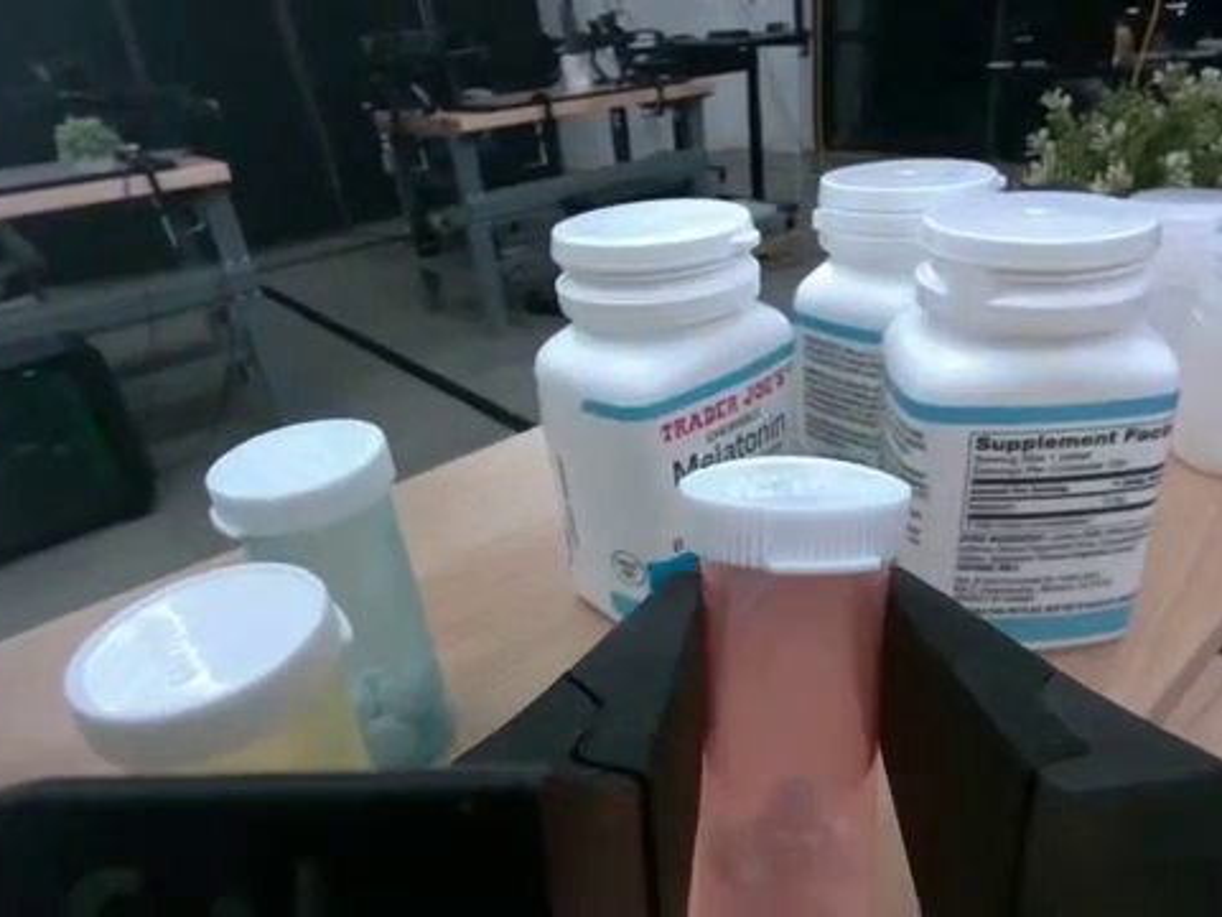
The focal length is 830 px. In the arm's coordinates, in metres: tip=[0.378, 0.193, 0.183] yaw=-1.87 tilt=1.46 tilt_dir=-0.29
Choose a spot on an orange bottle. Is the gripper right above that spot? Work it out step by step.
Orange bottle: pixel (790, 635)
Where the gripper would land: (778, 611)
Error right in the image ≈ 0.000 m
Error up in the image ≈ -0.017 m
Image right, in the arm's axes = (cos(yaw), sin(yaw)) = (cos(-1.87), sin(-1.87)) = (-0.295, -0.956)
Image up, in the arm's axes = (-sin(yaw), cos(yaw)) = (0.956, -0.295)
Move = error right · image right + error up · image up = 0.000 · (-0.295, -0.956) + (-0.017) · (0.956, -0.295) = (-0.016, 0.005) m
Target = tip + move = (0.378, 0.193) + (-0.016, 0.005) = (0.362, 0.198) m
Distance to move = √((-0.016)² + 0.005²) = 0.017 m
Lined up (within 0.02 m)? 0.017 < 0.02, so yes
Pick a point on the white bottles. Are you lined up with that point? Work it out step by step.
White bottles: pixel (1032, 396)
Where the gripper would land: (778, 611)
Error right in the image ≈ 0.044 m
Error up in the image ≈ 0.036 m
Image right, in the arm's axes = (cos(yaw), sin(yaw)) = (cos(-1.87), sin(-1.87)) = (-0.295, -0.956)
Image up, in the arm's axes = (-sin(yaw), cos(yaw)) = (0.956, -0.295)
Move = error right · image right + error up · image up = 0.044 · (-0.295, -0.956) + 0.036 · (0.956, -0.295) = (0.021, -0.053) m
Target = tip + move = (0.378, 0.193) + (0.021, -0.053) = (0.399, 0.140) m
Distance to move = √(0.021² + (-0.053)²) = 0.057 m
Lined up (within 0.02 m)? 0.057 ≥ 0.02, so no
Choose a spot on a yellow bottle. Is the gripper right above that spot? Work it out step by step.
Yellow bottle: pixel (215, 676)
Where the gripper would land: (778, 611)
Error right in the image ≈ -0.061 m
Error up in the image ≈ -0.022 m
Image right, in the arm's axes = (cos(yaw), sin(yaw)) = (cos(-1.87), sin(-1.87)) = (-0.295, -0.956)
Image up, in the arm's axes = (-sin(yaw), cos(yaw)) = (0.956, -0.295)
Move = error right · image right + error up · image up = -0.061 · (-0.295, -0.956) + (-0.022) · (0.956, -0.295) = (-0.003, 0.065) m
Target = tip + move = (0.378, 0.193) + (-0.003, 0.065) = (0.375, 0.258) m
Distance to move = √((-0.003)² + 0.065²) = 0.065 m
Lined up (within 0.02 m)? 0.065 ≥ 0.02, so no
